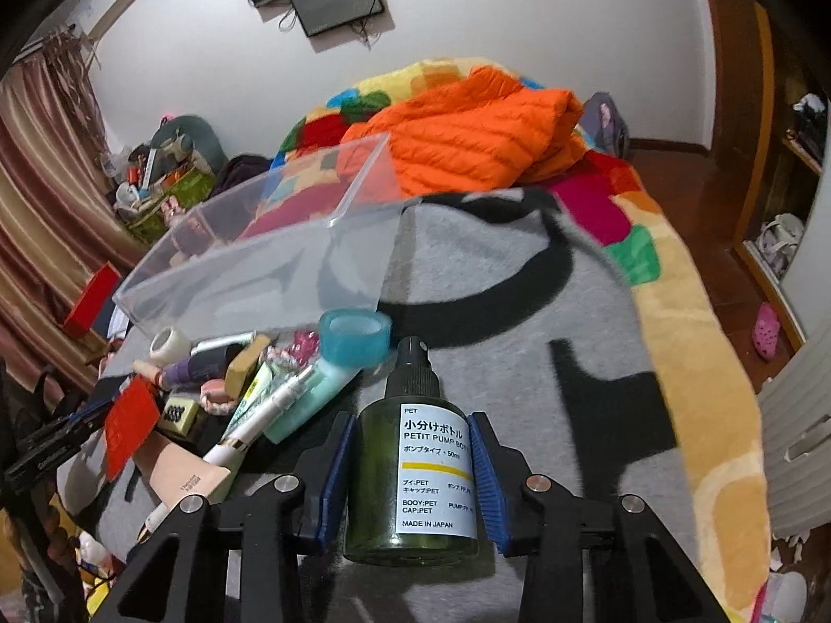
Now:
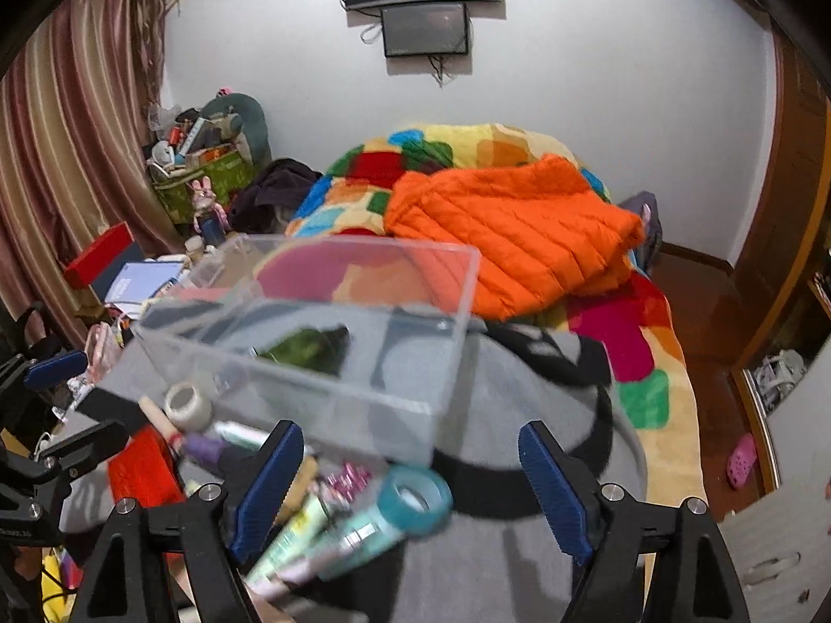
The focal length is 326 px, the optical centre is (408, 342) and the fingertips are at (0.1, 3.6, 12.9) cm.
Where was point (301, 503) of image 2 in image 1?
[251, 371]
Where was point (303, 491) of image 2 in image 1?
[253, 359]
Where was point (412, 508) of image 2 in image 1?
[345, 337]
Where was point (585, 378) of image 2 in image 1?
[528, 209]
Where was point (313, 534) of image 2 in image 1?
[260, 394]
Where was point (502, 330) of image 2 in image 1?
[435, 195]
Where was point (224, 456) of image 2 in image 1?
[192, 362]
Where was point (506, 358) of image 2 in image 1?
[440, 210]
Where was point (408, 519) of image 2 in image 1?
[351, 354]
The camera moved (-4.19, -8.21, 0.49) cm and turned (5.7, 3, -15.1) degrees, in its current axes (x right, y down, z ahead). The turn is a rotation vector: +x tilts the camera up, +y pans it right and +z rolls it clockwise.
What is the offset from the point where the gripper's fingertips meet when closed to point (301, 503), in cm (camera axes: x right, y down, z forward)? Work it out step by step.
In image 1: (251, 371)
Lens distortion: too large to triangulate
Estimated depth ~ 15.7 cm
Right of the camera ~ -5.9 cm
Down from the camera ~ 8.9 cm
From the fingertips = (right, down, depth) - fingertips = (-5.9, 8.9, 15.7) - (0.1, 3.6, 12.9) = (-6.0, 5.3, 2.8) cm
Between the fingers? no
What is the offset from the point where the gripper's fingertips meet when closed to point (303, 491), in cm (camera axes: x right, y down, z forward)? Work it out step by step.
In image 1: (253, 359)
Lens distortion: too large to triangulate
Estimated depth ~ 16.1 cm
Right of the camera ~ -5.8 cm
Down from the camera ~ 8.3 cm
From the fingertips = (right, down, depth) - fingertips = (-5.8, 8.3, 16.1) - (0.1, 3.6, 12.9) = (-5.9, 4.7, 3.2) cm
Between the fingers? no
